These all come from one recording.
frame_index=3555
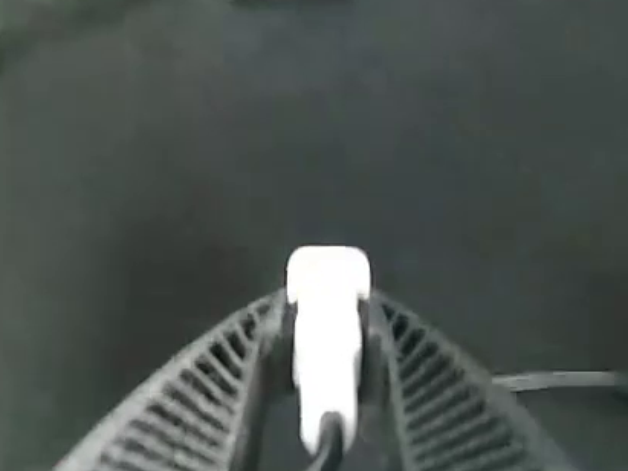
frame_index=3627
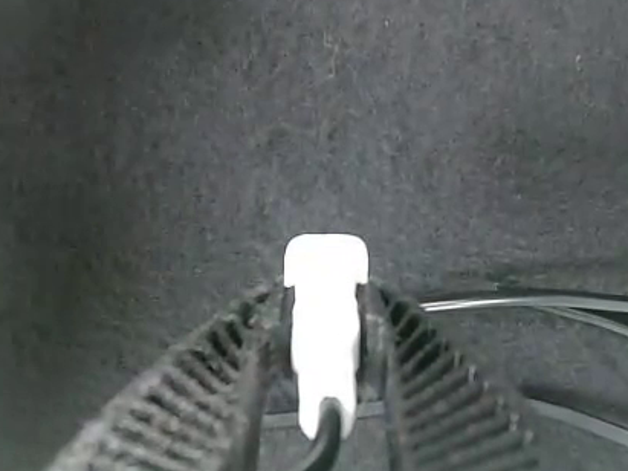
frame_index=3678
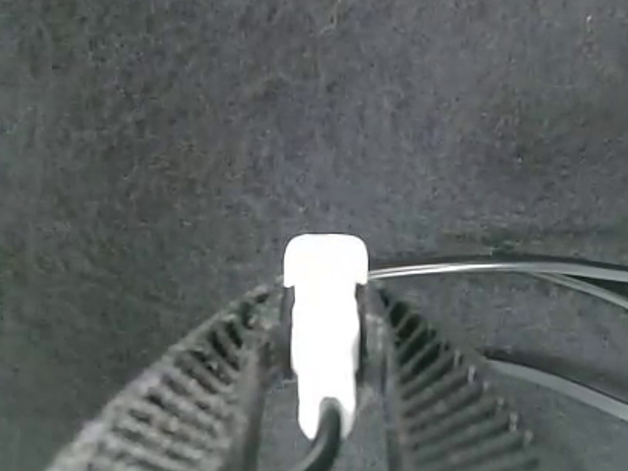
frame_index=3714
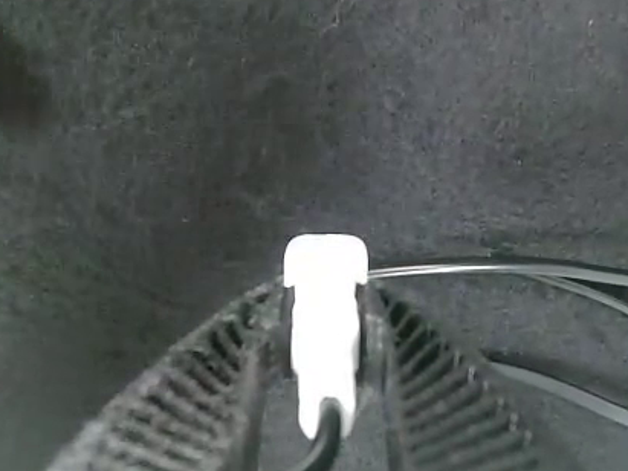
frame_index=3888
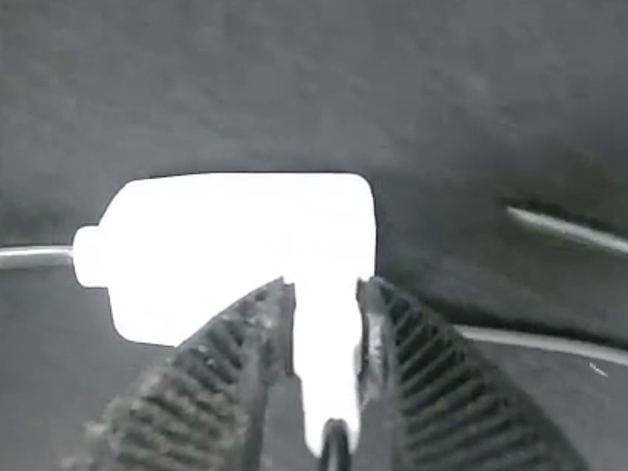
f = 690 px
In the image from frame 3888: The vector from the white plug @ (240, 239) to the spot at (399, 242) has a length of 33 millimeters.
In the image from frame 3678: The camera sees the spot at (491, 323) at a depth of 198 millimeters.
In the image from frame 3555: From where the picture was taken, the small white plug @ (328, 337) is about 123 millimeters away.
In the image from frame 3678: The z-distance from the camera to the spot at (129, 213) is 201 millimeters.
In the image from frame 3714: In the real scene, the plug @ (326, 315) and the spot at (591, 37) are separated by 107 millimeters, point to point.
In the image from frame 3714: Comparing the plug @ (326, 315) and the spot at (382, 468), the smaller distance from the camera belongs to the plug @ (326, 315).
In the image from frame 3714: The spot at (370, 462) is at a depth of 214 millimeters.
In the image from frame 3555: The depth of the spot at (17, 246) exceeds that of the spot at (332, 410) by 153 millimeters.
